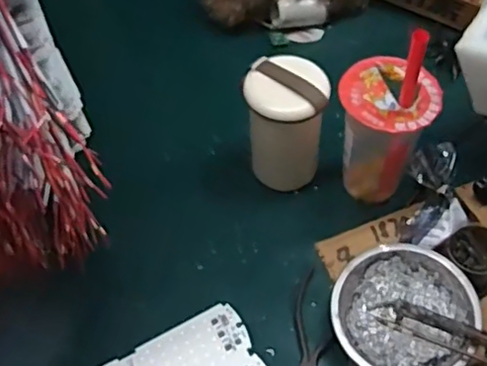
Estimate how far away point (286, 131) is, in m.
0.537
